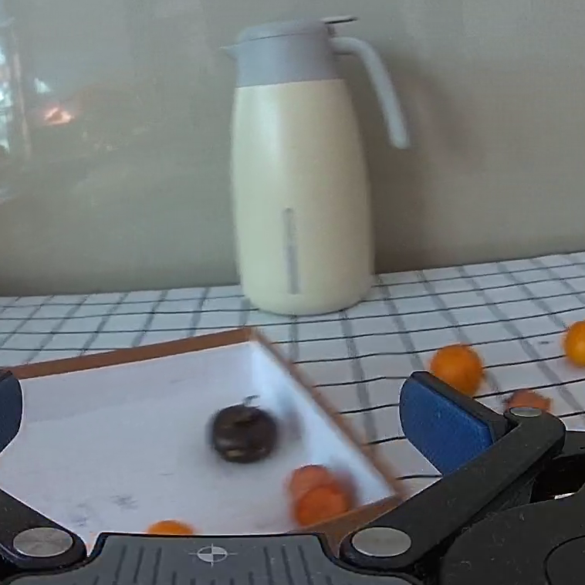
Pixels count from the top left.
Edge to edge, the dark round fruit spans 4.1 cm.
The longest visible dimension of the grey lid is 9.1 cm.
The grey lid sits 49.8 cm from the camera.
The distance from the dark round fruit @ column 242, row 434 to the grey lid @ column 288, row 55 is 33.3 cm.
